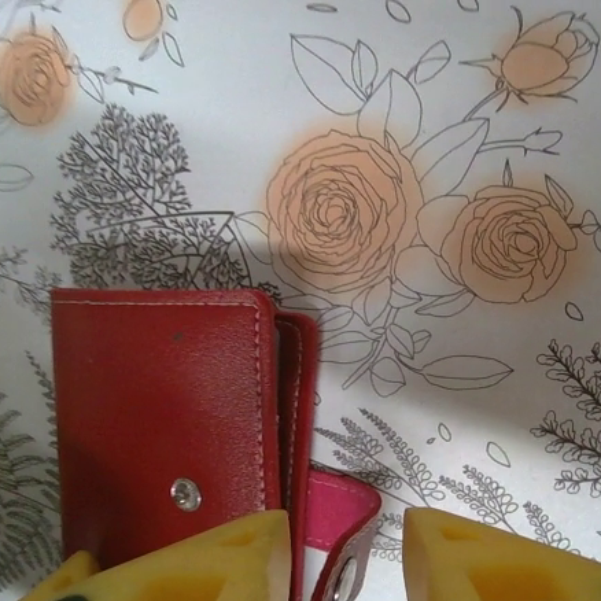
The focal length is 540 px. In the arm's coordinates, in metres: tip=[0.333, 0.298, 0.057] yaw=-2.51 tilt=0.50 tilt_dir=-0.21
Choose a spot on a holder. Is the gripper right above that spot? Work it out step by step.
Holder: at (165, 412)
Spot straight below the gripper: (403, 460)
Gap right in the image: about -0.056 m
Gap up in the image: about 0.014 m
Image right, in the arm's axes = (cos(yaw), sin(yaw)) = (cos(-2.51), sin(-2.51)) = (-0.807, -0.590)
Image up, in the arm's axes = (-sin(yaw), cos(yaw)) = (0.590, -0.807)
Move = gap right * image right + gap up * image up = -0.056 * (-0.807, -0.590) + 0.014 * (0.590, -0.807) = (0.053, 0.022) m
Target = tip + move = (0.333, 0.298) + (0.053, 0.022) = (0.386, 0.320) m
Length of the move = sqrt(0.053^2 + 0.022^2) = 0.057 m
Lined up (within 0.02 m)? 0.057 >= 0.02, so no
